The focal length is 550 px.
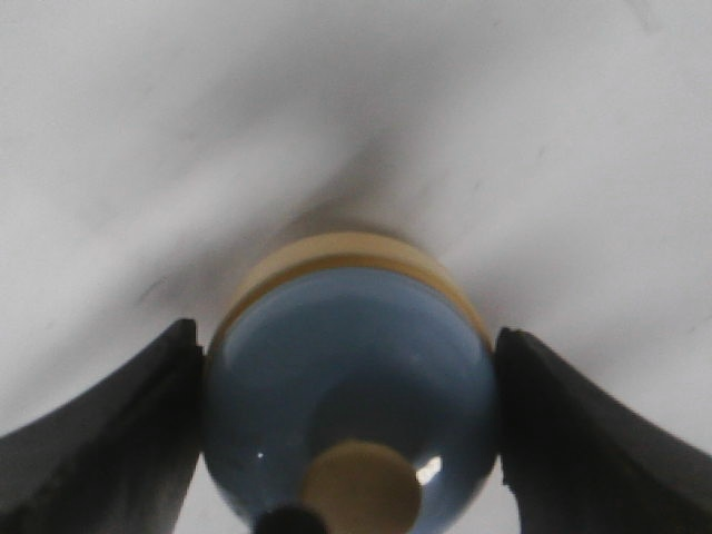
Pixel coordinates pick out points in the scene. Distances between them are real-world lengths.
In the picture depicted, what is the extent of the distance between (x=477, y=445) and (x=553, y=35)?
0.098 metres

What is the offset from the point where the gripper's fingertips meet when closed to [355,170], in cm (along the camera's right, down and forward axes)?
(0.0, -5.1, 1.7)

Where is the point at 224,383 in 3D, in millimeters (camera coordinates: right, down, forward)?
(-23, 25, 98)

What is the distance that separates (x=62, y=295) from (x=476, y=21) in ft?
0.385

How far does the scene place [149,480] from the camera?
0.062 m

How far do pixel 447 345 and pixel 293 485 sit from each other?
0.116 ft

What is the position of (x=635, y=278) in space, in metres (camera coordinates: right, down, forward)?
(0.073, 0.009, 0.144)

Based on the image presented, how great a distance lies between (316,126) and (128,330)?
6.7cm

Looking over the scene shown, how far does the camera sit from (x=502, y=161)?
136 millimetres

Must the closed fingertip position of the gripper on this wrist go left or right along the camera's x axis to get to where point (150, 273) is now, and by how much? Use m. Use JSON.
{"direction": "left", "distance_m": 0.049}

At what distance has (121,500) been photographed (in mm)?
56

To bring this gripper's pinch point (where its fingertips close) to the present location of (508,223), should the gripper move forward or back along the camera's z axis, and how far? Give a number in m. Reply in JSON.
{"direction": "forward", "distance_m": 0.022}

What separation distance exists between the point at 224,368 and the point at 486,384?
48mm

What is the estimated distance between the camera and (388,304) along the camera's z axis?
10.0cm

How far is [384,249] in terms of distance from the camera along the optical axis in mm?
124

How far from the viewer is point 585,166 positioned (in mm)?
139

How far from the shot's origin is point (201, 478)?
0.063 m

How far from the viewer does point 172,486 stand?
0.060 metres

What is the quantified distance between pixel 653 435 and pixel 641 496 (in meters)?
0.015

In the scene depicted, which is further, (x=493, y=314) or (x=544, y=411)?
(x=493, y=314)

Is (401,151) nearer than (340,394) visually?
No

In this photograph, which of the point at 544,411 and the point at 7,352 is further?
the point at 7,352

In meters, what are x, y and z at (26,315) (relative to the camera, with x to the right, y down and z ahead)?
(-0.078, 0.017, 0.131)

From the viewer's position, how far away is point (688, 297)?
146 mm

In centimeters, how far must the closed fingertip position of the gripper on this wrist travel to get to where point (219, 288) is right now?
4.4
